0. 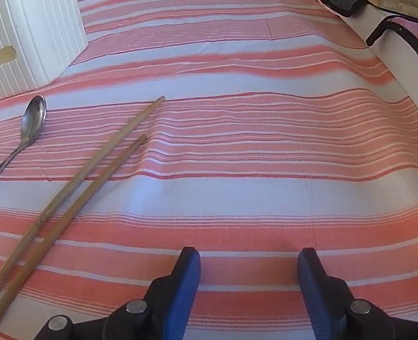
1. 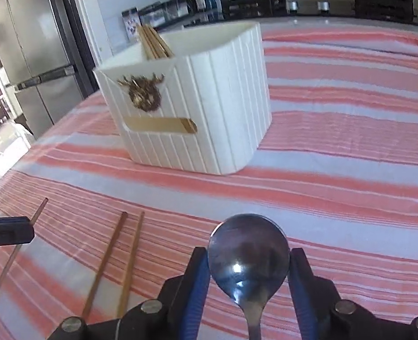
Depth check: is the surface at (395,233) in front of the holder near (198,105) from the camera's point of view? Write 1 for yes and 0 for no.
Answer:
1
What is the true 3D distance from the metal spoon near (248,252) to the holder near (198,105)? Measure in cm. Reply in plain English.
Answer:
The estimated distance from the holder near (198,105) to the metal spoon near (248,252) is 14.6 cm.
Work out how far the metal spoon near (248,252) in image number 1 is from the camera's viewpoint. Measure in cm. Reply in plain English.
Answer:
The metal spoon near (248,252) in image number 1 has a depth from the camera of 10.9 cm.
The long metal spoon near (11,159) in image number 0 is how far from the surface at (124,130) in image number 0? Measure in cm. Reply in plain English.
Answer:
distance from the surface at (124,130) in image number 0 to the long metal spoon near (11,159) in image number 0 is roughly 11.1 cm
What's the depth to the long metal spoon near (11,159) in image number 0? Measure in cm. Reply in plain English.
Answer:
The distance between the lens and the long metal spoon near (11,159) in image number 0 is 19.1 cm.
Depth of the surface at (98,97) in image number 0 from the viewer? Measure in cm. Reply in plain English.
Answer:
The surface at (98,97) in image number 0 sits 23.0 cm from the camera.
